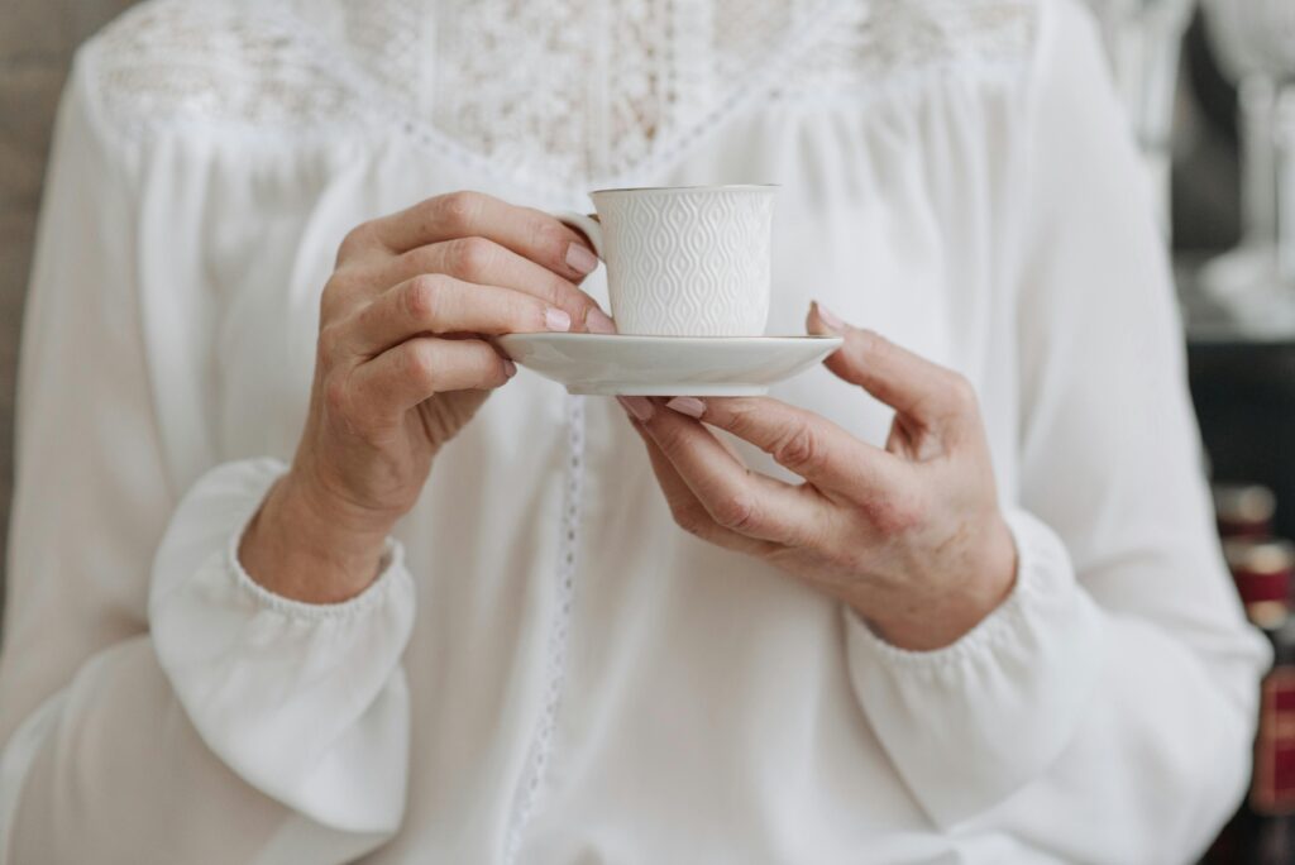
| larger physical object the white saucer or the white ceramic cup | The white saucer. |
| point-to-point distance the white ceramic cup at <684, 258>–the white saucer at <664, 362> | 8 centimeters. |
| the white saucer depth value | 70 centimeters. |
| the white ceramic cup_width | 6 centimeters. |
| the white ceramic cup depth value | 77 centimeters. |
